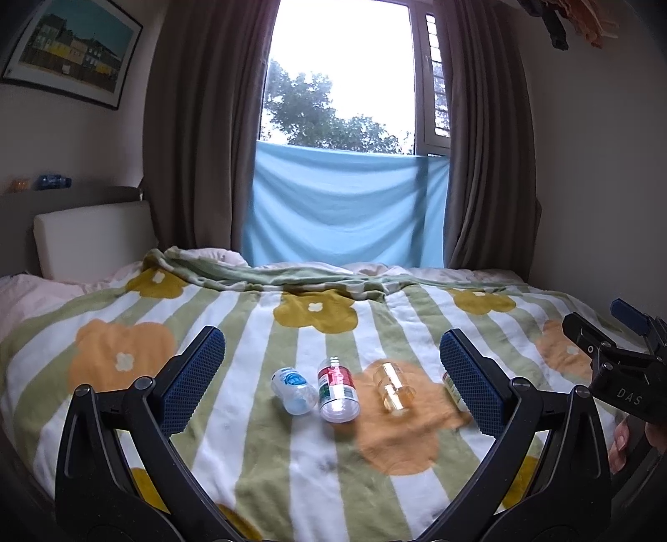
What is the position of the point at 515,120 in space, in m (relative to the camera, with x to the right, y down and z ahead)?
(1.016, -0.769, 1.028)

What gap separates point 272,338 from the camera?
58.3 cm

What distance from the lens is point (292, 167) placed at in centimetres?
121.3

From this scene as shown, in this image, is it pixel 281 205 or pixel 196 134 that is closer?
pixel 196 134

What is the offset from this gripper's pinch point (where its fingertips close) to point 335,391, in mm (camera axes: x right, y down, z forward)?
(1, 175, 234)

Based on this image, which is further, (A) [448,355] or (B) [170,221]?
(B) [170,221]

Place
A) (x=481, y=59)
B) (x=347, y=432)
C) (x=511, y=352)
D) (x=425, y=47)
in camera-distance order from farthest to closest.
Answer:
(x=425, y=47)
(x=481, y=59)
(x=511, y=352)
(x=347, y=432)

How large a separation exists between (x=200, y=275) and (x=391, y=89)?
1328 millimetres

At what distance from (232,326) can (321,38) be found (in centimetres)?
151.1

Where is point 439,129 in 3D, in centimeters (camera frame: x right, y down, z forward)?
(58.4, -71.2, 123.3)

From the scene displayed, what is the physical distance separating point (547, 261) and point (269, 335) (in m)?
1.367

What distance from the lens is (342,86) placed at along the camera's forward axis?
46.08 inches

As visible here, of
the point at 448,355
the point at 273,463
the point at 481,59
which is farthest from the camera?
the point at 481,59

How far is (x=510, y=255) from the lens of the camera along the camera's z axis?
3.982 feet

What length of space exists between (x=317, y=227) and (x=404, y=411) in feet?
3.343

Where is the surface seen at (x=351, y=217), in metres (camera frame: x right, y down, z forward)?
(0.083, -0.200, 1.292)

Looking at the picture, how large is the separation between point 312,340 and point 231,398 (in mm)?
254

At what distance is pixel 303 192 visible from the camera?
1245 millimetres

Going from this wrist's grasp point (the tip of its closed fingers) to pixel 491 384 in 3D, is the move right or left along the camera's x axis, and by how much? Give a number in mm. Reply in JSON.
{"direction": "right", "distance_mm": 54}

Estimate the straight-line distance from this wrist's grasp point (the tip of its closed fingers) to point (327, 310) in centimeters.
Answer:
61.0

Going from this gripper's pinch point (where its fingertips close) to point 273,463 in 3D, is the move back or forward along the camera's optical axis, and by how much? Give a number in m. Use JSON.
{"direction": "forward", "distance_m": 0.135}

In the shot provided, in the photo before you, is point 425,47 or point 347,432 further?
point 425,47

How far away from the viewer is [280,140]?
1.212 m

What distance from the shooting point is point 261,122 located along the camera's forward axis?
3.859 feet

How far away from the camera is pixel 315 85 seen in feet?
3.788

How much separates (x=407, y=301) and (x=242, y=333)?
1.647 feet

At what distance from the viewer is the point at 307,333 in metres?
0.618
